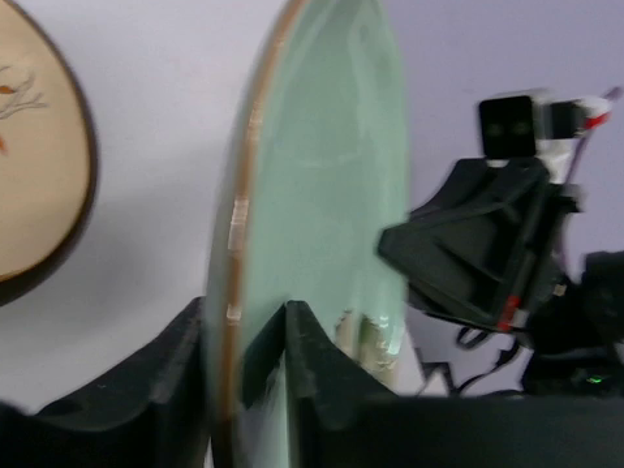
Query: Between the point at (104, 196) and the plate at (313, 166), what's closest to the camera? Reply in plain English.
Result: The nearer to the camera, of the point at (104, 196) and the plate at (313, 166), is the plate at (313, 166).
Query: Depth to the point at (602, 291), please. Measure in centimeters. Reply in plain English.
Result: In this image, the depth of the point at (602, 291) is roughly 32.4 cm.
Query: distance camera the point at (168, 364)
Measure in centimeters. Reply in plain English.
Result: Measured from the camera, the point at (168, 364) is 9.2 cm away.
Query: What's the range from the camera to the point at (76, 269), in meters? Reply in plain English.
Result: The distance between the lens and the point at (76, 269) is 0.350 m.
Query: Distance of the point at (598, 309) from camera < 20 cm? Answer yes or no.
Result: no
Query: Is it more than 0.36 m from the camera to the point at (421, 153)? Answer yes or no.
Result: yes
